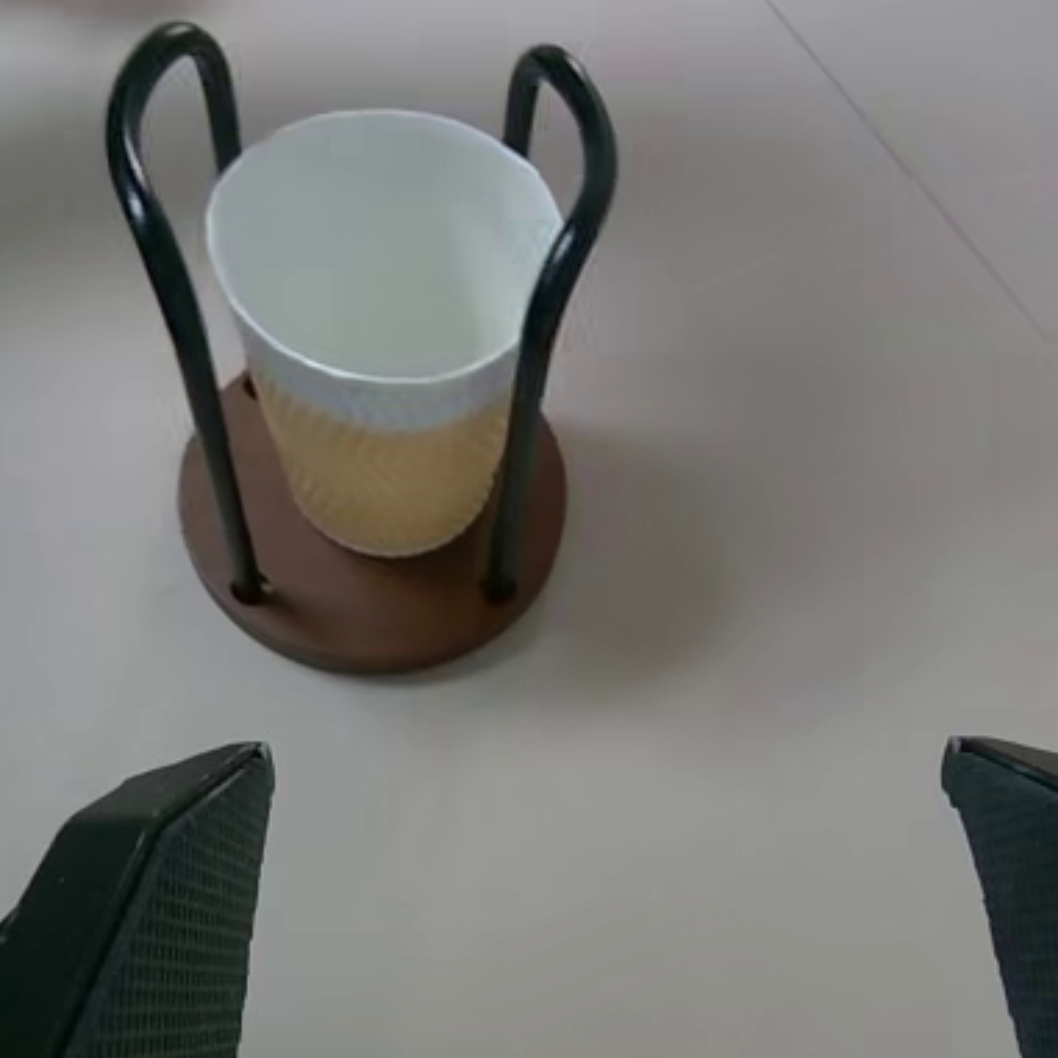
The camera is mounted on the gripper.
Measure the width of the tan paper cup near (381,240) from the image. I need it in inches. 2.5 inches
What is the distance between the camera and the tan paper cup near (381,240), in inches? 10.0 inches
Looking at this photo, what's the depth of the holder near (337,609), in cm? 28.2 centimetres
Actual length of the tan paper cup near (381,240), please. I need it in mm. 95 millimetres
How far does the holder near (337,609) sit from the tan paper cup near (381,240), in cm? 9.0 centimetres
